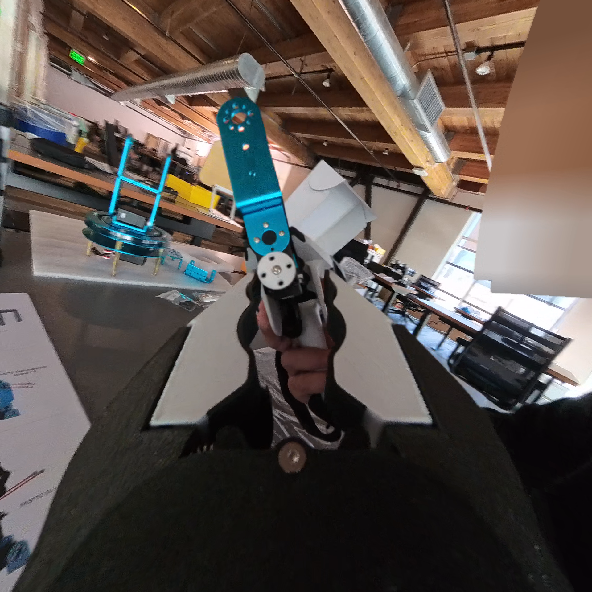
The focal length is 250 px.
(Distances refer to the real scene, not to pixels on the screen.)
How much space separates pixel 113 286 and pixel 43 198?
2660 millimetres

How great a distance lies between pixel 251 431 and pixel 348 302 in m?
0.195

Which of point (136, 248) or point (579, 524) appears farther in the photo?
point (136, 248)

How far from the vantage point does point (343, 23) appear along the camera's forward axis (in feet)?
8.383

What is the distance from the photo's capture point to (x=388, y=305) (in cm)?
291.1

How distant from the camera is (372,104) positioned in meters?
3.463

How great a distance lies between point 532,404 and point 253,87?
503.0cm

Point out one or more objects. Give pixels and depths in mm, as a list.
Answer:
- long blue anodised metal bracket (250, 166): 134 mm
- printed instruction sheet (31, 384): 196 mm
- white board (64, 250): 395 mm
- grey table (106, 320): 297 mm
- white round horn (277, 271): 132 mm

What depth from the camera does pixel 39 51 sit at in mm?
4548

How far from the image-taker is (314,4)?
2.326 metres

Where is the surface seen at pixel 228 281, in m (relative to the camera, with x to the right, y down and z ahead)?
(-0.161, -0.034, 0.596)

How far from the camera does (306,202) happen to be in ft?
2.002

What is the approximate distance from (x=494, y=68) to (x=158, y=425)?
4.616 metres

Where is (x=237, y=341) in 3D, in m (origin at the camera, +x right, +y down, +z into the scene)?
(-0.020, 0.016, 0.085)

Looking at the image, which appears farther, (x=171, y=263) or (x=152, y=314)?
(x=171, y=263)

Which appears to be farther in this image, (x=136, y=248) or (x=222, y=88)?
(x=222, y=88)

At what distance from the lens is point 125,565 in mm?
38

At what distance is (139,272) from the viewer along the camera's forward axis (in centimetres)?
43.5
